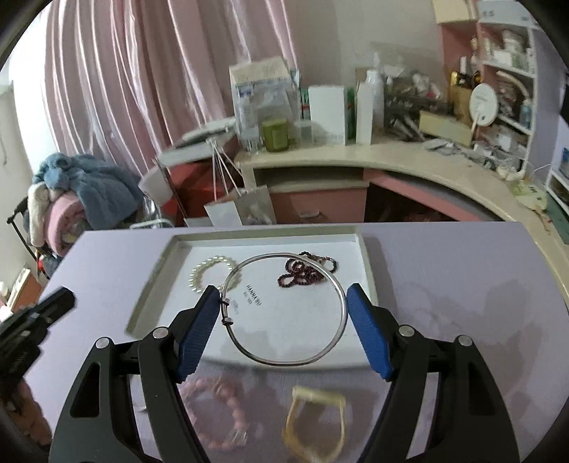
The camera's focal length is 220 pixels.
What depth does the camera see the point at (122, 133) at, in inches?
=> 32.7 in
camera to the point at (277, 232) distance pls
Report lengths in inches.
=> 12.7 in
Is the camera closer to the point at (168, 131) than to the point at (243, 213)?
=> No
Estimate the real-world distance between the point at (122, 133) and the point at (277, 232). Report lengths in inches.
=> 43.6 in
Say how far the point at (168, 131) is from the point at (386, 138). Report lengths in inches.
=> 36.4 in
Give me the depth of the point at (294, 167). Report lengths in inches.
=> 27.8 in
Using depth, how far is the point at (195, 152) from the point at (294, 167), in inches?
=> 12.6 in
